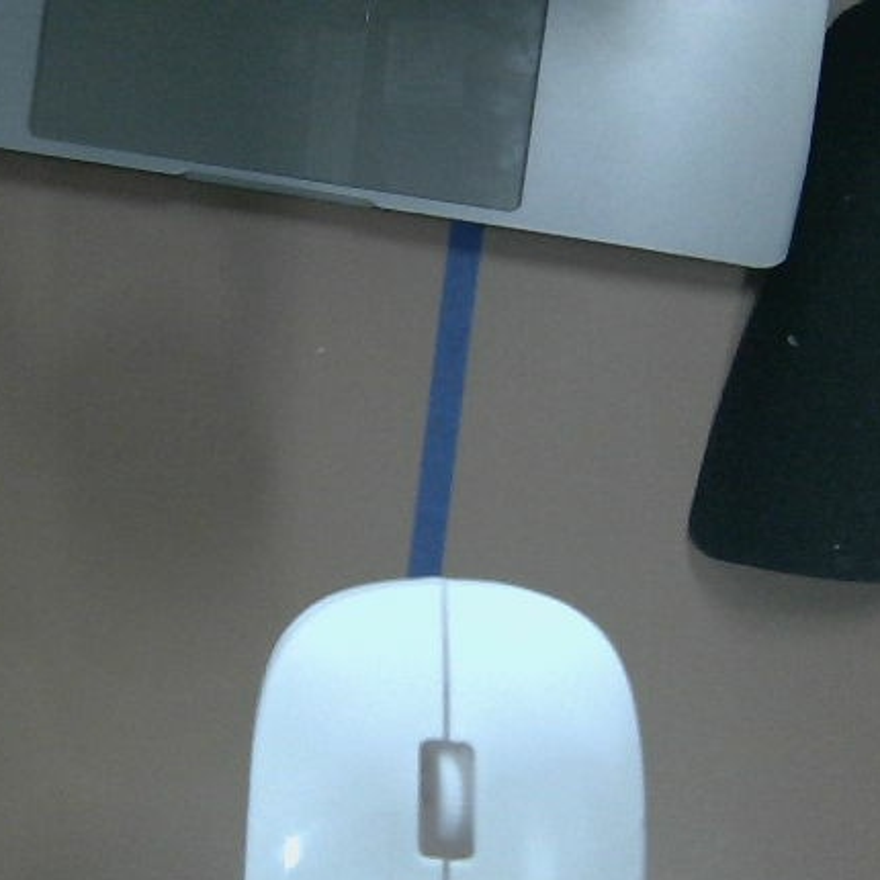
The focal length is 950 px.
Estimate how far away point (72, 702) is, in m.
0.272
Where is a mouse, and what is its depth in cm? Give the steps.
Position in the image: (449, 807)
Opposite edges: (250, 779), (641, 779)
Size in pixels = 641 - 250 = 391 px
Physical size: about 5.1 cm
Depth = focal length * physical size / size in pixels = 950 * 5.1 / 391 = 12.4 cm
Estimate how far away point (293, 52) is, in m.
0.265
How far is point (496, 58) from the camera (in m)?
0.271
